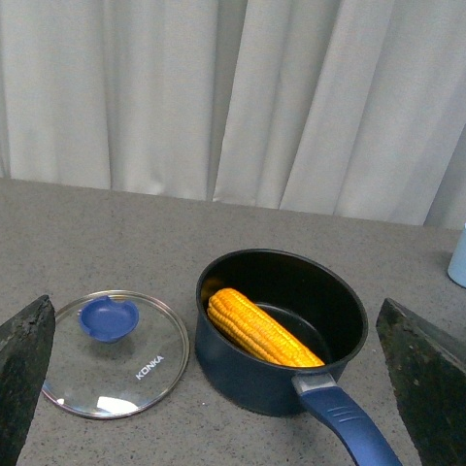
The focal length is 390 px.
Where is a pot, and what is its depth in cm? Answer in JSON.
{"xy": [301, 293], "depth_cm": 46.2}
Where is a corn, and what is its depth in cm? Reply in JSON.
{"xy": [241, 320], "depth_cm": 40.5}
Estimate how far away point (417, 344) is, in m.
0.083
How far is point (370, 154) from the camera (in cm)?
65.3
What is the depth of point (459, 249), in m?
0.562
